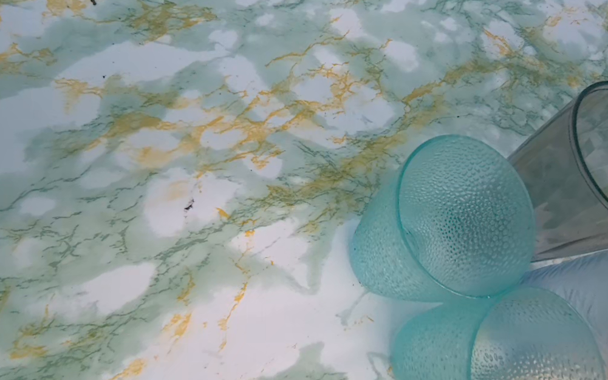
What depth does the camera see the spot at pixel x=392, y=221 at?

7.5 inches.

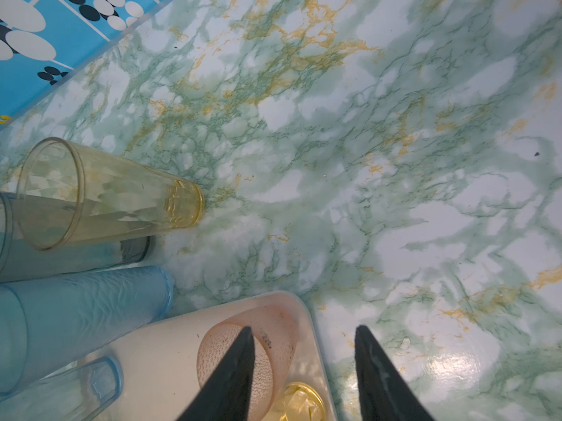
What depth does the camera see the spot at pixel x=457, y=140 at?

7.9 inches.

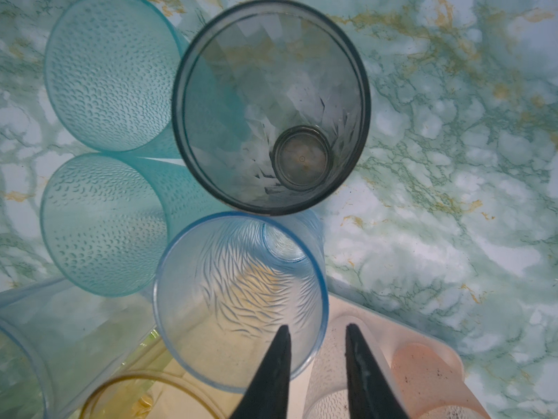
What depth does the camera see the spot at pixel x=446, y=308 at?

8.7 inches.

